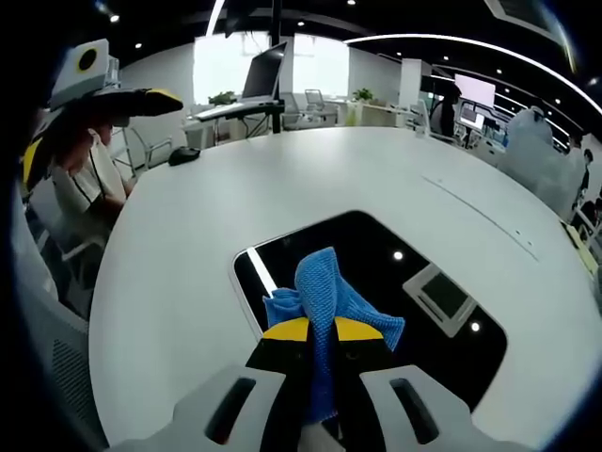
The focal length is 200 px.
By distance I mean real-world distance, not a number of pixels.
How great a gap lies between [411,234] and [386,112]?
4207 mm

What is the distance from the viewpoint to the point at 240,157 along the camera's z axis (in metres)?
0.415

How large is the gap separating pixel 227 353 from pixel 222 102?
2902 millimetres

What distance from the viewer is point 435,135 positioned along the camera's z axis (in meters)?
1.552

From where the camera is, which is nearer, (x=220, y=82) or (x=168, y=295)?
(x=168, y=295)

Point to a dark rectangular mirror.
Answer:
(414, 282)

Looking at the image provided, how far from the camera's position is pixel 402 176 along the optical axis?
0.340 m

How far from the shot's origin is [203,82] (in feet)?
8.989

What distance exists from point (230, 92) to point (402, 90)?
5.161 metres

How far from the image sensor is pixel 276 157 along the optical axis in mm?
401

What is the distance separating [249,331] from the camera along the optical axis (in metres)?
0.125

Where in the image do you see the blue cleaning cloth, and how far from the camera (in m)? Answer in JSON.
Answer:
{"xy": [324, 292], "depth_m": 0.116}

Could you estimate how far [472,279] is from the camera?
0.155 meters

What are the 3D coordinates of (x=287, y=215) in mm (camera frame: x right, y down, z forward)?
(-31, -18, 235)

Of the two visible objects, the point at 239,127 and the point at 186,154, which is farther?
the point at 239,127

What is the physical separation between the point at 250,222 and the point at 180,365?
0.170 m

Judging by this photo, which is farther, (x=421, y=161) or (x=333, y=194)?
(x=421, y=161)

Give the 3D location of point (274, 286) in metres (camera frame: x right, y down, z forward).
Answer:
(-0.031, 0.045, 0.152)

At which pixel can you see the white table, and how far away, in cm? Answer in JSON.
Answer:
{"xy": [169, 264], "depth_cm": 16.9}

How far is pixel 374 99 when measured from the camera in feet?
10.859
